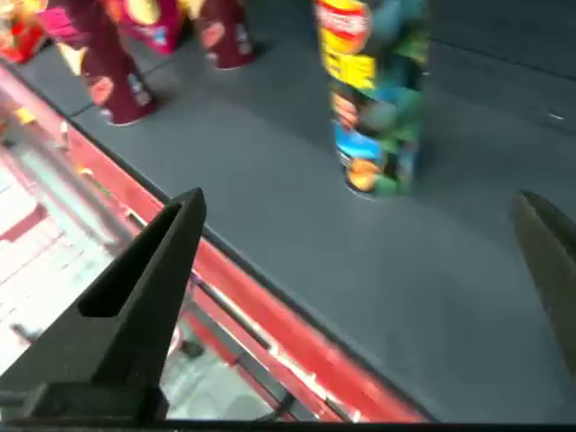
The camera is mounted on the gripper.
> what is distance of the surface at [316, 185] to the camera
37.5 cm
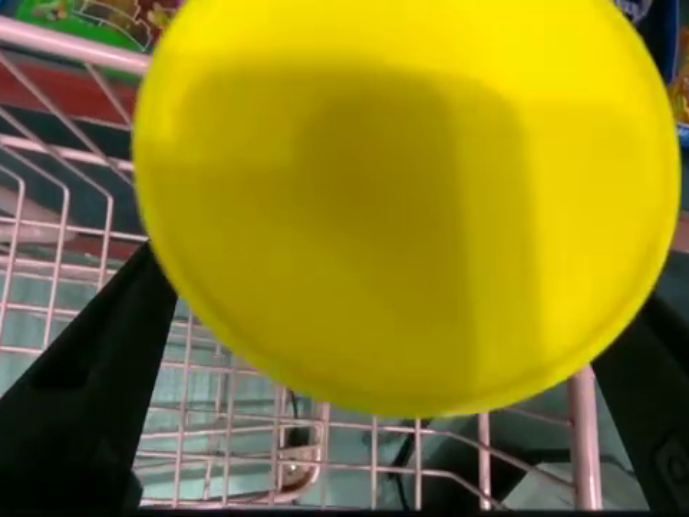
> what is distance of the surface at [3, 82] to the camera
34.9 cm
